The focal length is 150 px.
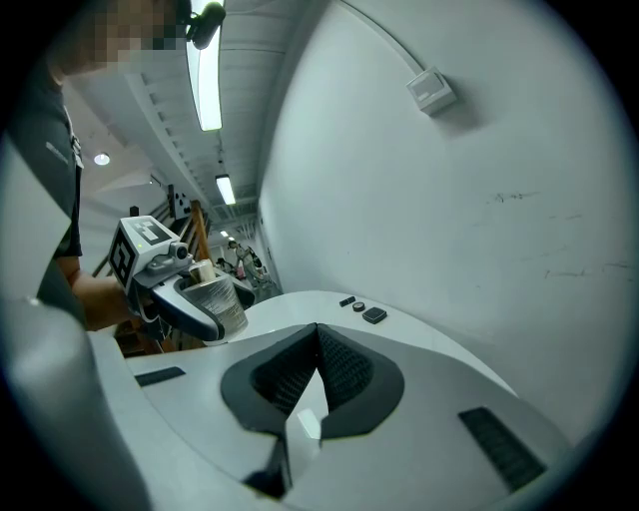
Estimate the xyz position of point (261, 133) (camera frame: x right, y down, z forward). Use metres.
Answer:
(-0.757, -1.558, 1.560)

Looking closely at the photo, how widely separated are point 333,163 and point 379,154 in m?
0.261

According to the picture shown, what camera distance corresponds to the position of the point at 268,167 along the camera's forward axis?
1683mm

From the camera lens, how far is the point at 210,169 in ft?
6.173

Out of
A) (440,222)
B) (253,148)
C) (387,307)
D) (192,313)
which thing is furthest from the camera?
(253,148)

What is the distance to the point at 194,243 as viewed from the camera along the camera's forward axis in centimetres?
202.2

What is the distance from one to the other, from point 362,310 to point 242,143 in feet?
7.695

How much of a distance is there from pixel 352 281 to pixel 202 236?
285.0 centimetres

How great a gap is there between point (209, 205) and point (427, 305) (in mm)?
3906

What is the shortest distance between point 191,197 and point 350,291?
3045 millimetres

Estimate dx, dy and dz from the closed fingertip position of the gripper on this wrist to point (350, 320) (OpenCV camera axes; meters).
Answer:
(0.121, 0.193, 0.417)

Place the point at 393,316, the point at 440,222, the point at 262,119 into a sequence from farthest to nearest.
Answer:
1. the point at 262,119
2. the point at 393,316
3. the point at 440,222

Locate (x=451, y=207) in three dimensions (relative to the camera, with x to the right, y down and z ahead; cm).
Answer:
(30.3, -10.9, 27.4)

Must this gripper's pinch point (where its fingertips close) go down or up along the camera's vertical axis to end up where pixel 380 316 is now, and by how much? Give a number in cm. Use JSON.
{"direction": "down", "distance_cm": 15.9}

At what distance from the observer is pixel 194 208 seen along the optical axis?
2236 millimetres

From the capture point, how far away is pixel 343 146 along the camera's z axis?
1.712 feet

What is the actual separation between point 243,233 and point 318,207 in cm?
359.0

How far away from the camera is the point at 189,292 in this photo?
0.135m

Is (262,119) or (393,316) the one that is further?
(262,119)

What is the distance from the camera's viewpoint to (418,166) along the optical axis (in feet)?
1.022

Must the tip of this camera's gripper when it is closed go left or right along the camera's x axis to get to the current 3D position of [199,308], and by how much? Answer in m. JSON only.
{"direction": "left", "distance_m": 0.109}

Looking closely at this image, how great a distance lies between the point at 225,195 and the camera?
232.1 centimetres

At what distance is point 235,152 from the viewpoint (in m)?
1.746

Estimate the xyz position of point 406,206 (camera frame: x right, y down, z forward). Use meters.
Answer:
(0.245, -0.137, 0.382)

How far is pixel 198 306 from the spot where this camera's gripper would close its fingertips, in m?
0.113

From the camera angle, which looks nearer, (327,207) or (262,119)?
(327,207)
